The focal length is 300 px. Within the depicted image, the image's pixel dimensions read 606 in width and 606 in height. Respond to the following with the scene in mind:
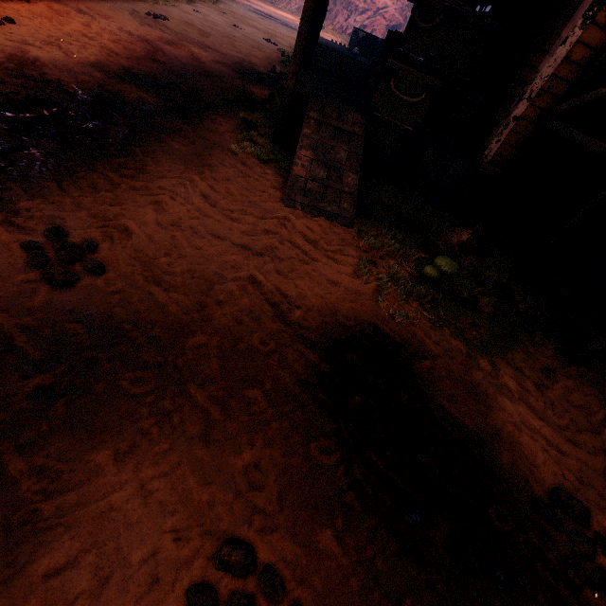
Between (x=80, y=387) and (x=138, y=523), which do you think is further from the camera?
(x=80, y=387)

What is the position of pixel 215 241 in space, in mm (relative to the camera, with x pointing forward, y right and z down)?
(3363, -972, -678)

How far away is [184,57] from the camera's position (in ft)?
27.2

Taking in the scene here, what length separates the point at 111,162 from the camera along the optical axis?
151 inches

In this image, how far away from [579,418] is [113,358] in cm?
449

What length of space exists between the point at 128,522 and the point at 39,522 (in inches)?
15.8

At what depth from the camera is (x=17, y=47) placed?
211 inches

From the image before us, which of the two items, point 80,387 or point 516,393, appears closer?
point 80,387

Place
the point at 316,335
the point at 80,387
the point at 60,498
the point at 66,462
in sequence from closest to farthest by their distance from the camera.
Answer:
the point at 60,498 → the point at 66,462 → the point at 80,387 → the point at 316,335

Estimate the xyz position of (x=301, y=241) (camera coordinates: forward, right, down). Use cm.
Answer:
(385, -2, -78)

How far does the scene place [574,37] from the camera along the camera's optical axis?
4.53 metres

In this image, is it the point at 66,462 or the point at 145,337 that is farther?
the point at 145,337

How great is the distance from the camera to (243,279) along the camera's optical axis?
3102 millimetres

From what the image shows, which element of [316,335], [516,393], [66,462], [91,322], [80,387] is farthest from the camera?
[516,393]

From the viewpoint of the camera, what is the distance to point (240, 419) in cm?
213

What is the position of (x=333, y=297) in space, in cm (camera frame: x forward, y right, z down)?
(333, 34, -6)

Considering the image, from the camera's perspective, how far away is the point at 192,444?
194 cm

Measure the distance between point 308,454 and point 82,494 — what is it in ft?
4.30

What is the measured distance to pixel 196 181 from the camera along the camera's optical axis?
411 cm

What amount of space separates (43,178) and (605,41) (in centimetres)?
789

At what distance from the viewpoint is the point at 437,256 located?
4609mm

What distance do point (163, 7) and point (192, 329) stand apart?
1706 cm

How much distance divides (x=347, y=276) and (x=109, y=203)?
9.07 feet
